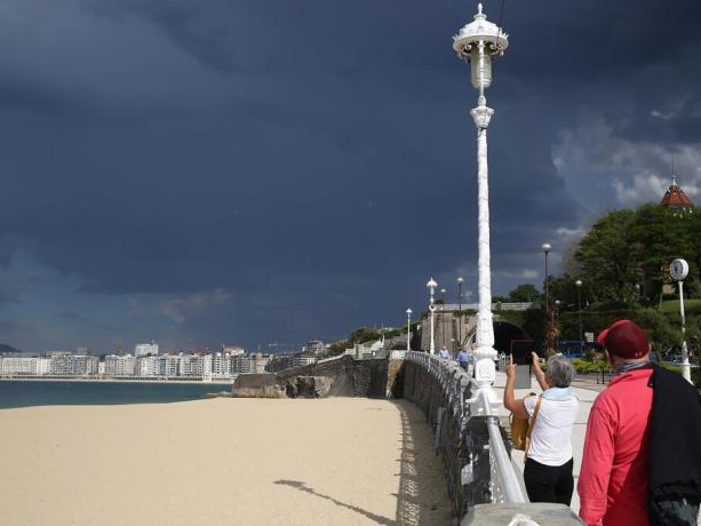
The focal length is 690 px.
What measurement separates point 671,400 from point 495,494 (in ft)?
8.81

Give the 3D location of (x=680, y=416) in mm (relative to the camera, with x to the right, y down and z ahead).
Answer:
(1556, 724, 3230)

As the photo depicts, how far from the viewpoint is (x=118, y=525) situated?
38.0 feet

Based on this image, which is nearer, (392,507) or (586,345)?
(392,507)

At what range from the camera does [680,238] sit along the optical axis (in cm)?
6848

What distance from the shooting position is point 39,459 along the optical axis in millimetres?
18521

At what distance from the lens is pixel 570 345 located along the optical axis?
67.4 meters

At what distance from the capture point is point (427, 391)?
2660 centimetres

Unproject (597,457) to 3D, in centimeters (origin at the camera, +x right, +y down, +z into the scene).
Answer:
(122, 96, 339)

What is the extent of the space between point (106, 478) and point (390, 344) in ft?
203

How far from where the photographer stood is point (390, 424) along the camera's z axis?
24.3 metres

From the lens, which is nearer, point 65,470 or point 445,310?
point 65,470

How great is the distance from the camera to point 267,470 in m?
15.8

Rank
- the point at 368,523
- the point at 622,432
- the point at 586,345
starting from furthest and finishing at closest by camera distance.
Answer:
the point at 586,345
the point at 368,523
the point at 622,432

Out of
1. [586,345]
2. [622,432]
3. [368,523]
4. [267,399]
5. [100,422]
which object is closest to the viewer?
[622,432]

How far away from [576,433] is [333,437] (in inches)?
376

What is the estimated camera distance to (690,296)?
224 feet

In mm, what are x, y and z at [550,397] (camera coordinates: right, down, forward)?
(1565, 1051, 5367)

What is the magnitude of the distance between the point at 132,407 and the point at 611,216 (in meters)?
60.8

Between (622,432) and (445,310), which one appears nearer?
(622,432)

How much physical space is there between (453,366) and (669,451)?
51.6 feet

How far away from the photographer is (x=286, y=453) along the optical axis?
1838 centimetres

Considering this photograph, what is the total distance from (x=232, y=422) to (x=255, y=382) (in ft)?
93.5
